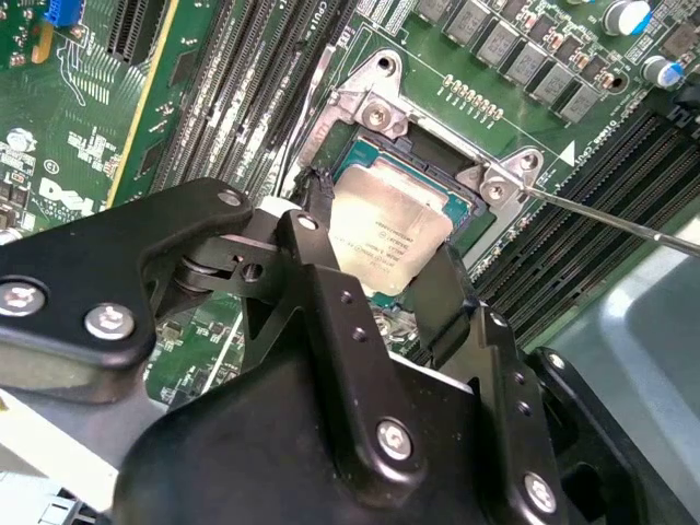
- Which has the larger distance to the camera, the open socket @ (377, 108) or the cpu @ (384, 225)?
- The cpu, by depth.
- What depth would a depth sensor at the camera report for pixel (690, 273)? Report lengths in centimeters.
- Its depth is about 14.9 cm.
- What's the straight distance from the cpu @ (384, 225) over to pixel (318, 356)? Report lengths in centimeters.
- My estimate is 8.0 cm.
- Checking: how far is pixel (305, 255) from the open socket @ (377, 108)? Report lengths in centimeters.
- Looks like 5.7 cm.
